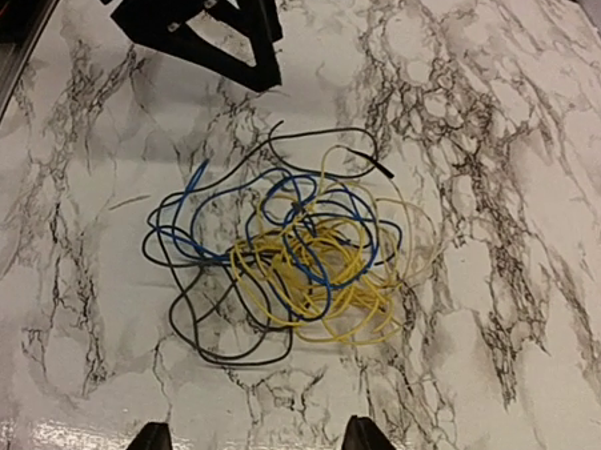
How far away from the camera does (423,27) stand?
1.465 ft

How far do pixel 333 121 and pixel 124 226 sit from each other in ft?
0.591

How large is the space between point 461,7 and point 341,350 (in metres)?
0.430

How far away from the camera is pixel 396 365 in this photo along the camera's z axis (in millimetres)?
279

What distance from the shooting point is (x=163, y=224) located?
29.1 cm

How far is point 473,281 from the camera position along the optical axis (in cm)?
31.7

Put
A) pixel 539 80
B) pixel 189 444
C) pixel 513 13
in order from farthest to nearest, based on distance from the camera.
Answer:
pixel 513 13 → pixel 539 80 → pixel 189 444

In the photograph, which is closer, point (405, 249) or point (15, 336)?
point (15, 336)

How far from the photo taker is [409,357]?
0.283 metres

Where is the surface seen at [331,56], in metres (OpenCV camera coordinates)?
(0.029, -0.151, 0.396)

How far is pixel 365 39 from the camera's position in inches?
16.42

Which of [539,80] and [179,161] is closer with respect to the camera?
[179,161]

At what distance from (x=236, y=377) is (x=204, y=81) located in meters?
0.231

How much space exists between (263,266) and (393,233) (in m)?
0.097

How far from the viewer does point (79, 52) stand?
0.348 metres

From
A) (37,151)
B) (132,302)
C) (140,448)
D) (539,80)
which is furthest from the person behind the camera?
(539,80)

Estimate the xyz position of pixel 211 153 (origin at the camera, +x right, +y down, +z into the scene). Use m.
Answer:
(-0.064, -0.051, 0.324)

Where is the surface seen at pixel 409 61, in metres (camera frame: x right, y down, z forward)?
(0.107, -0.154, 0.413)

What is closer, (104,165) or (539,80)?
(104,165)

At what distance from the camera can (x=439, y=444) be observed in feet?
0.853

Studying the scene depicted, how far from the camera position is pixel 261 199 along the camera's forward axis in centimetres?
31.4

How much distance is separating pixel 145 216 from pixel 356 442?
9.30 inches

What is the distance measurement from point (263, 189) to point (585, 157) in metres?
0.335
